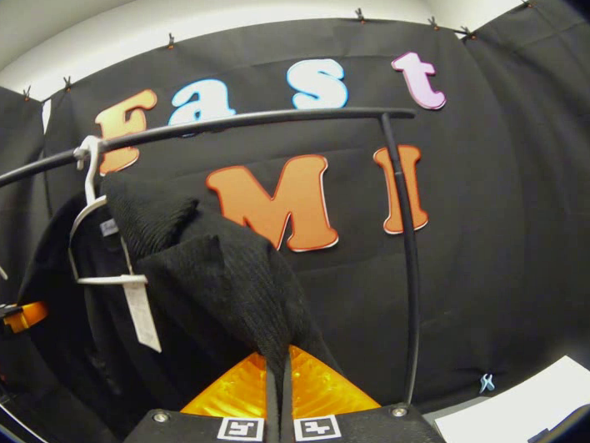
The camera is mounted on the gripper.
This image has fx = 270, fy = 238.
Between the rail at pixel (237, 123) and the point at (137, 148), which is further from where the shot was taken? point at (137, 148)
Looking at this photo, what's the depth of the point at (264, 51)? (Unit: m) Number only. 0.853
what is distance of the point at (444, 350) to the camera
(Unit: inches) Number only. 35.1
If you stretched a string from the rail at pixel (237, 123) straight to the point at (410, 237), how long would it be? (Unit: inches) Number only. 12.4
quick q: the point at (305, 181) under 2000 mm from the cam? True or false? True
